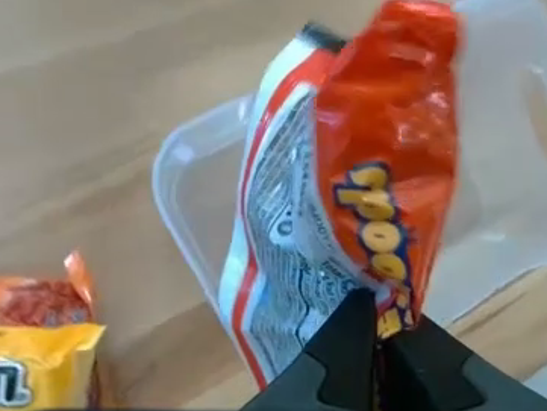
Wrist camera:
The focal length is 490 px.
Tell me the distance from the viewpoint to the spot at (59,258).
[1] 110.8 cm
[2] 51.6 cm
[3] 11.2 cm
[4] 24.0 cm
[4] 24.0 cm
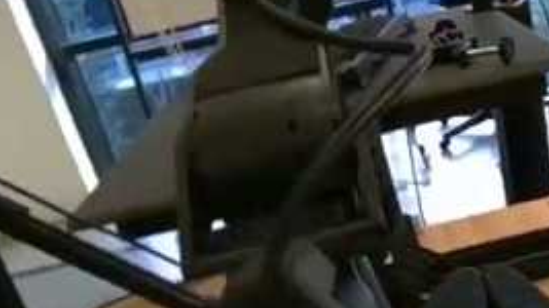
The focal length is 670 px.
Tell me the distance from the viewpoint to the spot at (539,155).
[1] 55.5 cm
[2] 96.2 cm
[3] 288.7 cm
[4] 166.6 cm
[4] 166.6 cm
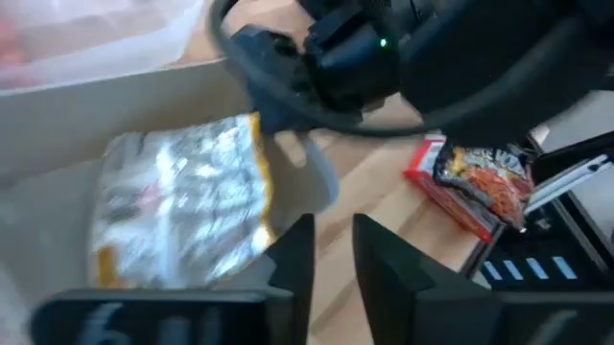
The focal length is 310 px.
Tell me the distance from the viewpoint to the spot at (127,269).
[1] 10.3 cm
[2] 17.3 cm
[2] 17.3 cm
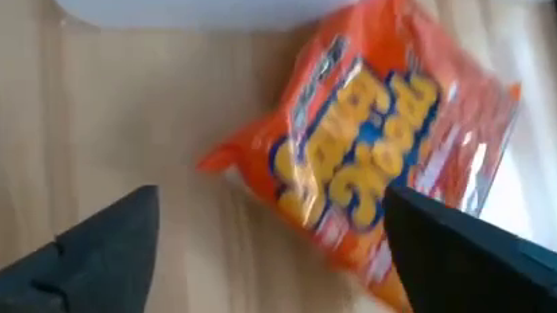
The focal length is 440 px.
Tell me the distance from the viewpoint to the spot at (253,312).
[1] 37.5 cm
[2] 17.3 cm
[2] 17.3 cm
